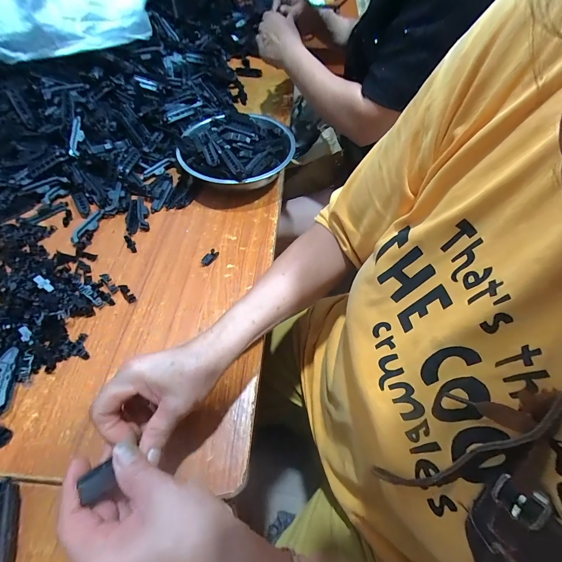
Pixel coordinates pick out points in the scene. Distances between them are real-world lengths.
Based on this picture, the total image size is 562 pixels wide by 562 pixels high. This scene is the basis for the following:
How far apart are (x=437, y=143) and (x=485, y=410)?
177mm

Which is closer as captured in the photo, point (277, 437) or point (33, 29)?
point (33, 29)

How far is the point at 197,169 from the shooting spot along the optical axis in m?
0.472

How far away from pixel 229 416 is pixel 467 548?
0.745 ft

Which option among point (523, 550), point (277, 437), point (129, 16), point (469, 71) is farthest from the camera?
point (277, 437)

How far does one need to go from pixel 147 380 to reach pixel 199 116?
0.548m

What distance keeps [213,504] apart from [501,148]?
302 mm

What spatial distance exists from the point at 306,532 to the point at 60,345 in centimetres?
39.8

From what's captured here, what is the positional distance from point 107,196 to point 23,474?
40.0 cm

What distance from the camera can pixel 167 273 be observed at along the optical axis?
43.3 centimetres

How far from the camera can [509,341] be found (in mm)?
170

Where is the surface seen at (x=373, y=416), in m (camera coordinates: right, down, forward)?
(0.079, 0.116, 0.253)

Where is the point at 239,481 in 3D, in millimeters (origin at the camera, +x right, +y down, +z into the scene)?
(-42, 200, 297)

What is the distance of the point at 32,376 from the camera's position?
35.3cm

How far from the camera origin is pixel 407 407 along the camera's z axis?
22.8cm

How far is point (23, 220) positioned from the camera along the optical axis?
1.579 ft

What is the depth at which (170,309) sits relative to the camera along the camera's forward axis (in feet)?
1.317

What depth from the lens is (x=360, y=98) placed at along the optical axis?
0.490 metres

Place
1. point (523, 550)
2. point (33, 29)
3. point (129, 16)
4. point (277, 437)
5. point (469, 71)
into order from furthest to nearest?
point (277, 437)
point (129, 16)
point (33, 29)
point (469, 71)
point (523, 550)

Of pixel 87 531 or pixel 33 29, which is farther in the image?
pixel 33 29

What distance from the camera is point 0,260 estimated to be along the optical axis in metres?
0.444

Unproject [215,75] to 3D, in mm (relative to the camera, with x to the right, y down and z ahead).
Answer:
(-163, -512, 717)

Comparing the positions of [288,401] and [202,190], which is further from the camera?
[288,401]
